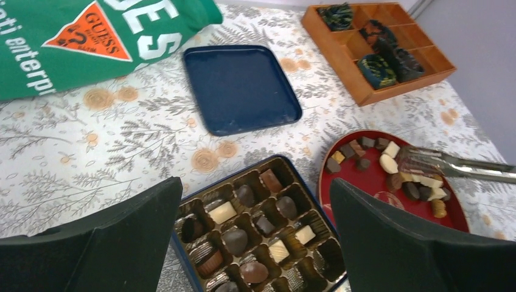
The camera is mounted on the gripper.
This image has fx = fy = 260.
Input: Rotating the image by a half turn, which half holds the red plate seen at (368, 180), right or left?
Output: Left.
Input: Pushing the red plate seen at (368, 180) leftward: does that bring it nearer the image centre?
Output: Yes.
